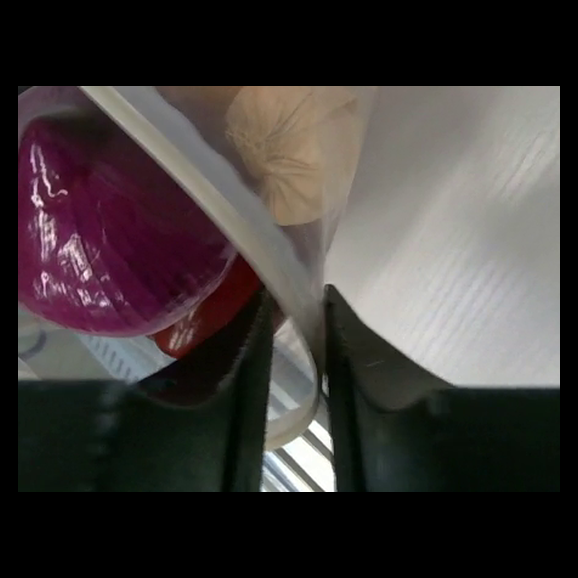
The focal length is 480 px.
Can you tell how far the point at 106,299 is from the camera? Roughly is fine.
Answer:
Estimated at 113 mm.
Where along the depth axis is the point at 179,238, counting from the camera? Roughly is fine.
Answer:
Roughly 116 mm from the viewpoint.
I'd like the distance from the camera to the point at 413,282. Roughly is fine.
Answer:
Its depth is about 260 mm.
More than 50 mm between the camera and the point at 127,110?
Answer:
Yes
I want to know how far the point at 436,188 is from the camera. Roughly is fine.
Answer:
Approximately 242 mm.
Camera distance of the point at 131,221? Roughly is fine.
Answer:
Depth: 109 mm.
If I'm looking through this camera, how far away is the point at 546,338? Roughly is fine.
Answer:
The depth is 226 mm.
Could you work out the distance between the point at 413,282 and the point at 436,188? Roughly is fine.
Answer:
Best guess: 52 mm.
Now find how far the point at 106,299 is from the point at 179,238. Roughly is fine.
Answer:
roughly 22 mm
